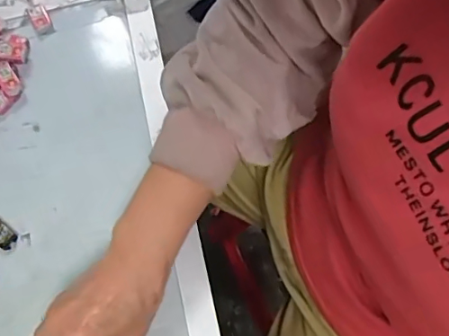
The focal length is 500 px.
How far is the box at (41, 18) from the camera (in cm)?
47.4
